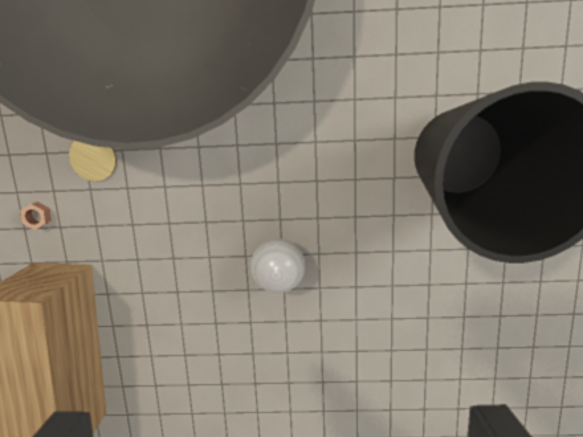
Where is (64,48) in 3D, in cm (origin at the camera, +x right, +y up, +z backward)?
(-11.1, 8.3, -22.4)

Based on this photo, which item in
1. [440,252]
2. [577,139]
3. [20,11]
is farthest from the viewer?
[440,252]

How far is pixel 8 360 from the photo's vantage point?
0.222 metres

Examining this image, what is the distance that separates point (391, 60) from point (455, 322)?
0.152 meters

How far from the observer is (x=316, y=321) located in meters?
0.269

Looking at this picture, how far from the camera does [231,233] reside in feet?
0.845

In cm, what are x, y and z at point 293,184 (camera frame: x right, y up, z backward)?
(0.1, 1.8, -25.0)

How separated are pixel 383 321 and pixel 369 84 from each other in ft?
0.441

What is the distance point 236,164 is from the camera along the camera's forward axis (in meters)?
0.248

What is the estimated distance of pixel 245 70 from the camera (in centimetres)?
21.0

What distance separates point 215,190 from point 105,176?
6.0 cm

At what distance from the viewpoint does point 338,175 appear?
247 mm

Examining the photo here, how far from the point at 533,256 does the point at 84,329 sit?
0.231 metres

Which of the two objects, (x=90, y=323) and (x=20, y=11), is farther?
(x=90, y=323)

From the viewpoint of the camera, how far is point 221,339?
27.4 centimetres

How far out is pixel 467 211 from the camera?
0.217m
